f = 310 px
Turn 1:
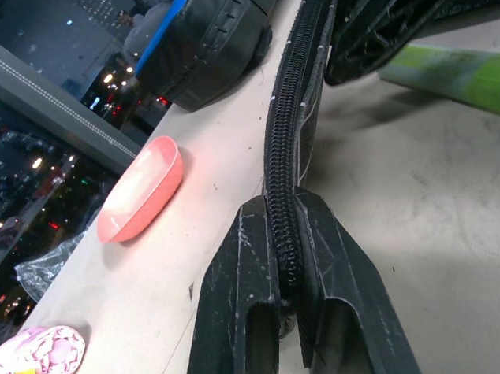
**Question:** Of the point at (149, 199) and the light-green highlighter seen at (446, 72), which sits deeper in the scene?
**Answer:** The point at (149, 199).

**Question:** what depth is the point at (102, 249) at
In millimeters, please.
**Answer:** 465 millimeters.

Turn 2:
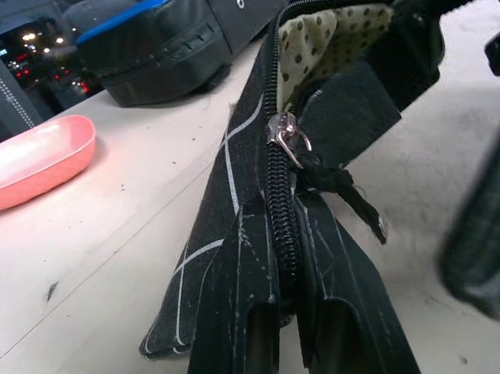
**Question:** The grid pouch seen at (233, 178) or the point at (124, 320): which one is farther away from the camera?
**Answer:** The point at (124, 320).

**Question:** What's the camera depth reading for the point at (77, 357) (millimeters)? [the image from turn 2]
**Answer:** 159 millimeters.

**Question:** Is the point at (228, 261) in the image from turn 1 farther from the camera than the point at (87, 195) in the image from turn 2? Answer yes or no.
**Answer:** No.

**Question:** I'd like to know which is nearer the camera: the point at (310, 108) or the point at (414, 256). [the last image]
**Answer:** The point at (310, 108).

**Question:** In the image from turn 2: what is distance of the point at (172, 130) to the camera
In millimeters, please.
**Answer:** 367 millimeters.

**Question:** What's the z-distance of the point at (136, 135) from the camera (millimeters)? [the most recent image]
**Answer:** 385 millimeters.

